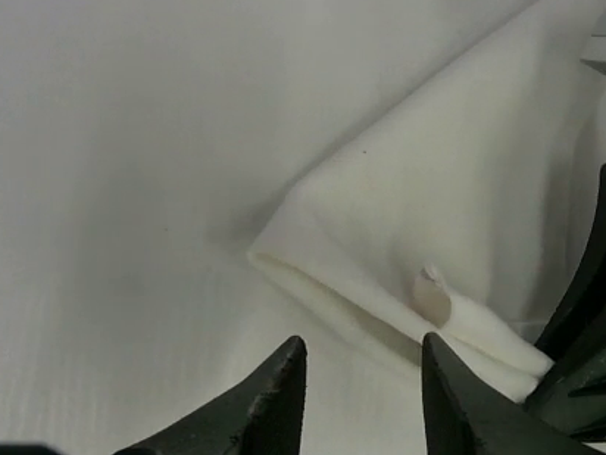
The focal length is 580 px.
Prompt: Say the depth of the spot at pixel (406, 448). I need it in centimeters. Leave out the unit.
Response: 23.1

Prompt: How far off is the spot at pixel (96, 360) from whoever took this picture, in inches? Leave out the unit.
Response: 7.3

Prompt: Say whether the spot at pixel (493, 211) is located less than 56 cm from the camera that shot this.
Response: yes

